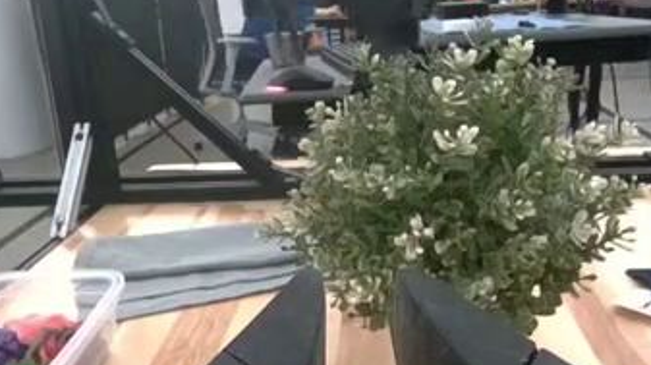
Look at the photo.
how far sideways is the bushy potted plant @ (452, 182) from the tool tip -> right by 0.061 m
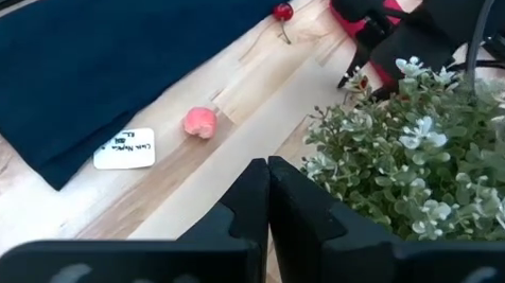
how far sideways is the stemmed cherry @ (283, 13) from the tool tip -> right by 0.051 m
